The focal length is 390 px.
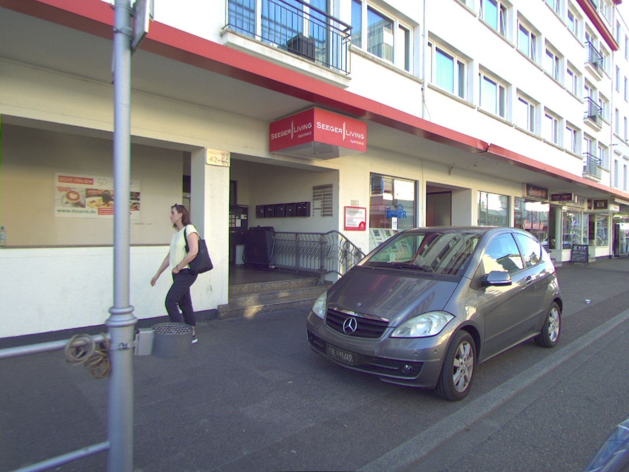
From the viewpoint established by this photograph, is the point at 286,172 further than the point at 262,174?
No

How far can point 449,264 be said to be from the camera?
13.3ft

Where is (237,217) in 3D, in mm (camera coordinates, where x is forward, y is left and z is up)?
(10459, 2068, 484)

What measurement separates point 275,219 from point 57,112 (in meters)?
5.70

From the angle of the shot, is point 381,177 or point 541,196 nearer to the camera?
point 381,177

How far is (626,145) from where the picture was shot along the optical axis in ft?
87.4

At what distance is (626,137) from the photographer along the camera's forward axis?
26614 millimetres

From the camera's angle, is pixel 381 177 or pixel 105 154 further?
pixel 381 177

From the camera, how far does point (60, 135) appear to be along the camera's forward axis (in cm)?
662

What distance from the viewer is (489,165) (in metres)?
11.7

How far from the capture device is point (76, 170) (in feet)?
22.3

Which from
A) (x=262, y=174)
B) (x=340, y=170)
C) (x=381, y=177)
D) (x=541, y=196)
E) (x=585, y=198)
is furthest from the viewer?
(x=585, y=198)

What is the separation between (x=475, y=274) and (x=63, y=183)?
6.64 metres

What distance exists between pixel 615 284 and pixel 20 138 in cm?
1503

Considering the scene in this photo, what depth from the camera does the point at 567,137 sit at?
59.8 feet

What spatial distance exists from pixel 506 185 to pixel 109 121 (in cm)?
1278

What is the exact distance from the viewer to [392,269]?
13.8ft

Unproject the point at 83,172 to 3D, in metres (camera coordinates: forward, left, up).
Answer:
(6.87, 4.06, 1.07)

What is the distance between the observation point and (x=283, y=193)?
385 inches

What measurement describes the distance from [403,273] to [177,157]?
5.75 m

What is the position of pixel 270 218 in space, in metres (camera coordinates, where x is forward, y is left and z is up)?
(10.19, 1.16, 0.44)

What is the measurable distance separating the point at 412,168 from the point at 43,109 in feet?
25.8

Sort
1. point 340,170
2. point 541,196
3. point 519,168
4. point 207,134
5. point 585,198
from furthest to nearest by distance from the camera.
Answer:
point 585,198, point 541,196, point 519,168, point 340,170, point 207,134
